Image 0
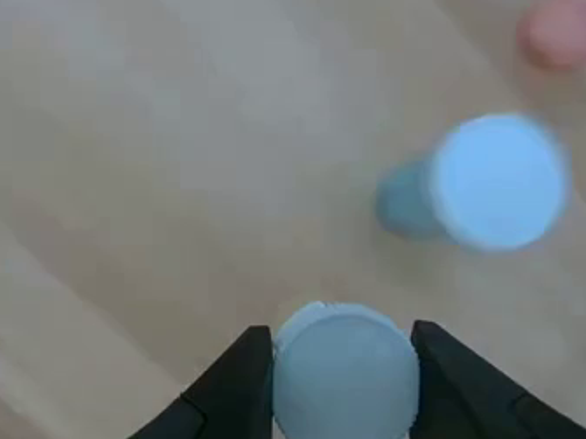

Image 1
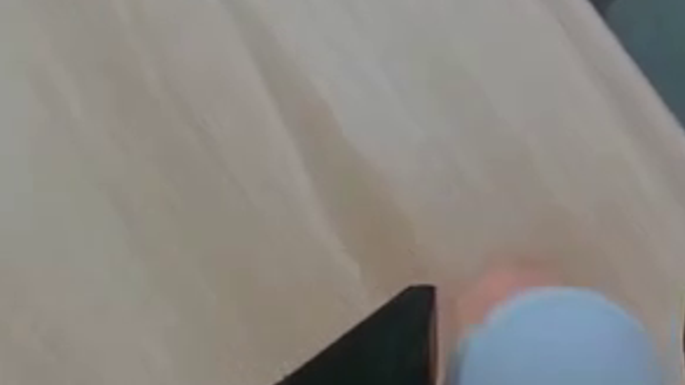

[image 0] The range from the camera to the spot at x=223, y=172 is 6.6 in.
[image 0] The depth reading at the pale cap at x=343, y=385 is 3.6 in.
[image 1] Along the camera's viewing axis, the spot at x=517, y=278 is 5.9 in out.
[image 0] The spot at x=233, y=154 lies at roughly 6.6 in from the camera.
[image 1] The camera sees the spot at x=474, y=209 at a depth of 5.9 in.
